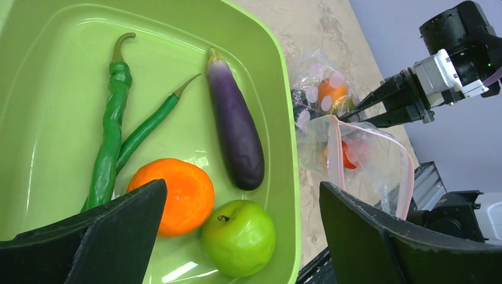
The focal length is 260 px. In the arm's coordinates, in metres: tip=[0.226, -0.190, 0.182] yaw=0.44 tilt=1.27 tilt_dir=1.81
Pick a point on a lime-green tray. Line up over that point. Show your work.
Lime-green tray: pixel (60, 34)
Going straight down, the gripper lands at: (179, 207)
Gap right in the picture: about -0.135 m
Gap up in the picture: about 0.172 m
Picture right, in the arm's axes = (cos(yaw), sin(yaw)) = (cos(0.44), sin(0.44)) = (0.905, 0.426)
Picture up, in the arm's axes = (-sin(yaw), cos(yaw)) = (-0.426, 0.905)
Move = gap right * picture right + gap up * picture up = -0.135 * (0.905, 0.426) + 0.172 * (-0.426, 0.905) = (-0.195, 0.098) m
Target = tip + move = (0.226, -0.190) + (-0.195, 0.098) = (0.031, -0.092) m
Distance to move = sqrt((-0.195)^2 + 0.098^2) = 0.218 m
Already lined up (within 0.02 m)? 0.218 >= 0.02, so no
